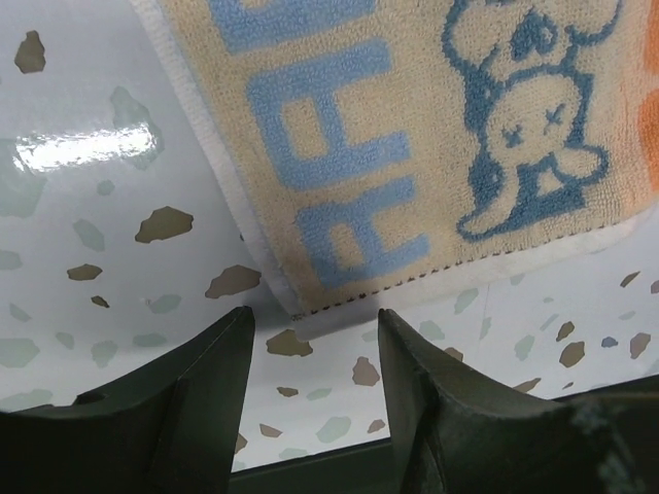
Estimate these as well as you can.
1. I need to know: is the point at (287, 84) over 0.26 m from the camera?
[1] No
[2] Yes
1
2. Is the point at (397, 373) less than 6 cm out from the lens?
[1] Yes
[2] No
2
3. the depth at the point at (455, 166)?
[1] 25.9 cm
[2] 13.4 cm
2
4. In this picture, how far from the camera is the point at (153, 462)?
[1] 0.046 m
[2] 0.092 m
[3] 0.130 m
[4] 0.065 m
4
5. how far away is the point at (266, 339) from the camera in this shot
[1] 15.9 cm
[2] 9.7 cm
1
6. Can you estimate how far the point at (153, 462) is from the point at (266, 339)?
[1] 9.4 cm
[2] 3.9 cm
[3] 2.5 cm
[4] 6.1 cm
1
